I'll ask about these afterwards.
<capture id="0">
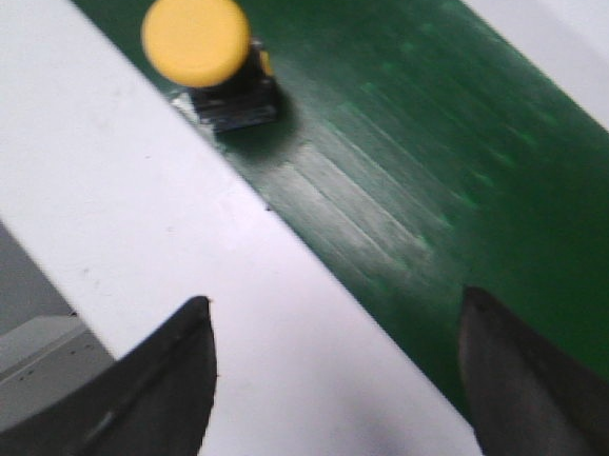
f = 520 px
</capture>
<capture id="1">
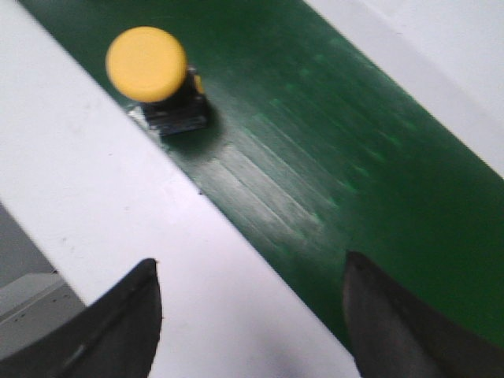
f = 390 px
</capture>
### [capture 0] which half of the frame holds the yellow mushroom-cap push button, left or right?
left

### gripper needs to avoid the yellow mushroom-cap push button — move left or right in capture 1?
right

